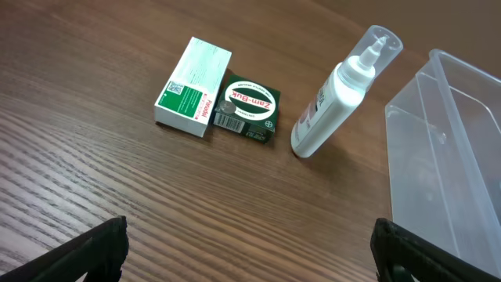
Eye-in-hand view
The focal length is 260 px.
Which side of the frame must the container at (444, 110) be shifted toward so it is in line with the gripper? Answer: left
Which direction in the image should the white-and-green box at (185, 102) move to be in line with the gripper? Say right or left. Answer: right
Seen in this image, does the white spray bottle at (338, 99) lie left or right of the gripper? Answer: right
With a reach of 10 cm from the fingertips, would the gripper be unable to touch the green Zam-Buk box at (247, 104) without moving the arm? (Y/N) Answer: Y
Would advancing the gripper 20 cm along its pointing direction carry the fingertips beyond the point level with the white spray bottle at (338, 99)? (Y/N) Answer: Y
